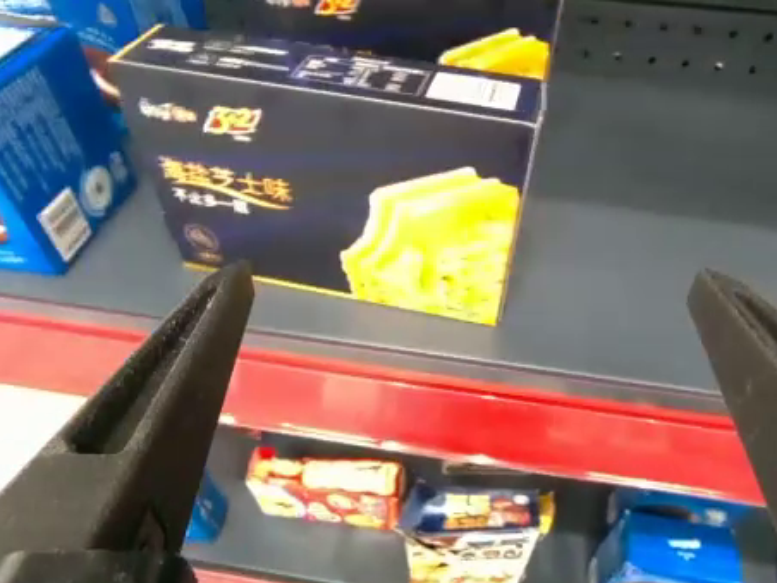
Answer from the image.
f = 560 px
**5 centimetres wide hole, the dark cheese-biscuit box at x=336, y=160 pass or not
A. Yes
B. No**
B.

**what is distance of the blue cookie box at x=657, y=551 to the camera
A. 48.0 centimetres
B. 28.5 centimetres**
A.

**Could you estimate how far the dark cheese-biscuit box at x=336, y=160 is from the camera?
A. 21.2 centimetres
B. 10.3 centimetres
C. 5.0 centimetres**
A.

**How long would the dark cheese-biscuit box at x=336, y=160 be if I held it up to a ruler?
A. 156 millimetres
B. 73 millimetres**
A.

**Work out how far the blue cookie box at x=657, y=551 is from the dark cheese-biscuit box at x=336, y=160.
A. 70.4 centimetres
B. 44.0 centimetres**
B.

